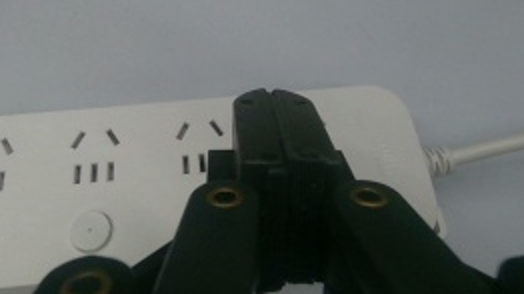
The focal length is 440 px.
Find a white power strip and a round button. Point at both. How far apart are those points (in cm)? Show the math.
White power strip: at (35, 191), depth ≈ 16.4 cm
Round button: at (91, 233), depth ≈ 15.7 cm
Offset in the image plane ≈ 2.7 cm
Depth offset = 16.4 - 15.7 = 0.7 cm
Straight-line distance = √(offset in the image plane² + depth offset²) = √(2.7² + 0.7²) = 2.8 cm
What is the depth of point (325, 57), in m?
0.231
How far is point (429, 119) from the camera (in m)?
0.215
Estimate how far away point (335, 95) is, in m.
0.185
